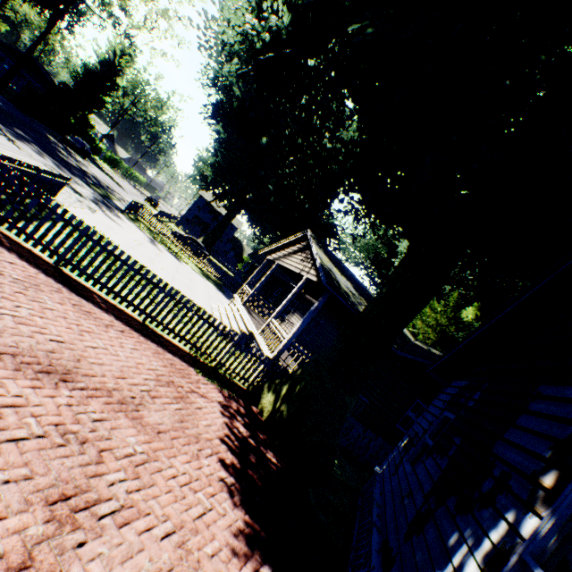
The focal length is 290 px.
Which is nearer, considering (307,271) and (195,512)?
(195,512)

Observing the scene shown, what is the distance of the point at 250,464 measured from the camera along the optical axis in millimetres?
5969

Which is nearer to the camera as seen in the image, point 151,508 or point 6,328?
point 151,508

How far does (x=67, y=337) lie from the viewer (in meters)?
5.18

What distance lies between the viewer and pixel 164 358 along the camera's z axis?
23.3ft

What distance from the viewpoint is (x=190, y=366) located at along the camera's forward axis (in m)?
7.82

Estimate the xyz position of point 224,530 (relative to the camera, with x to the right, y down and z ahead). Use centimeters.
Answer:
(-88, 351, 411)

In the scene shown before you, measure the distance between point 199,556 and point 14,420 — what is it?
274 cm

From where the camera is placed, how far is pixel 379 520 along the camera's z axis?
5387 millimetres

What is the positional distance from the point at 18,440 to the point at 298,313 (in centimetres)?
1974

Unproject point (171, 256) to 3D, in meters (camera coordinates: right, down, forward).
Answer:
(-8.53, -2.22, 21.25)

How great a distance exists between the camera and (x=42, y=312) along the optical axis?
527 centimetres

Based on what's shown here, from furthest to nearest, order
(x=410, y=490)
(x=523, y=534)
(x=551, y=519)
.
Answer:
(x=410, y=490)
(x=523, y=534)
(x=551, y=519)

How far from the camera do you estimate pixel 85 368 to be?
484cm

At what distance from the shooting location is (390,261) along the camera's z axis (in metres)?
50.8

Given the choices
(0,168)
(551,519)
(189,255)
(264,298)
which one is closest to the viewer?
(551,519)

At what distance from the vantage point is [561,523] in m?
2.22

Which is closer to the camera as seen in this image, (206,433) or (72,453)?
(72,453)

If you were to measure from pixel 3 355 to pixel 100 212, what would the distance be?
49.3ft

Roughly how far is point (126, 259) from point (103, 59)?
57.3 metres

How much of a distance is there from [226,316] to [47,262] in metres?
8.73

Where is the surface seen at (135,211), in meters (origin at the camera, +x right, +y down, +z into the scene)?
(-13.10, -6.49, 24.88)

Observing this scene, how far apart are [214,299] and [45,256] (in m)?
11.8
